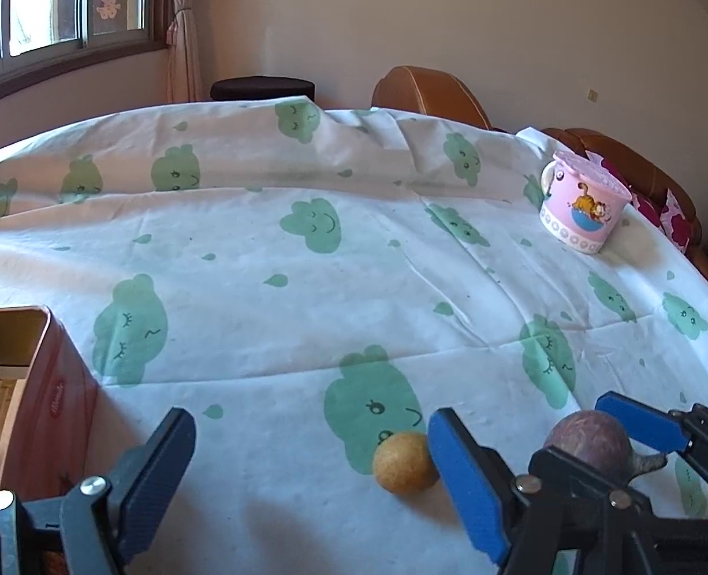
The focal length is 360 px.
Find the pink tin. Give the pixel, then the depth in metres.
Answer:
(58, 403), 0.088 metres

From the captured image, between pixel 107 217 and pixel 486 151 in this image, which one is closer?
pixel 107 217

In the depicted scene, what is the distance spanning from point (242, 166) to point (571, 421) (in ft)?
0.944

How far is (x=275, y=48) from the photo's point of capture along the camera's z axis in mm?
1889

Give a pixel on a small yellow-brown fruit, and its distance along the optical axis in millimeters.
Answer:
(405, 470), 110 millimeters

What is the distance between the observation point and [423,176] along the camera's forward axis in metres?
0.328

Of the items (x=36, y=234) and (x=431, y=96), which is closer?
(x=36, y=234)

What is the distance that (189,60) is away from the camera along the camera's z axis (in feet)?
5.334

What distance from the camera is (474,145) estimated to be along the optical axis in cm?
35.7

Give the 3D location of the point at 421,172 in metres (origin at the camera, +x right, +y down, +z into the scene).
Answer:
(0.067, -0.112, 0.328)

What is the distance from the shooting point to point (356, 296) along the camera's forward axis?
7.88 inches

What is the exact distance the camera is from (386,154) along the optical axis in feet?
1.034

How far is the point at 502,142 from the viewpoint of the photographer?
381 mm

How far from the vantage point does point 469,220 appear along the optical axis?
310 millimetres

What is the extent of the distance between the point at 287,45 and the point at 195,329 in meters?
2.374

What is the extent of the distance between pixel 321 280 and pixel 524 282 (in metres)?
0.155

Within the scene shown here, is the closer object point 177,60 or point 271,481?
point 271,481

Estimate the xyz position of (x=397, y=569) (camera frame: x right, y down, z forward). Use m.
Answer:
(0.019, 0.098, 0.095)

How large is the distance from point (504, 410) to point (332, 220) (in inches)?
6.89
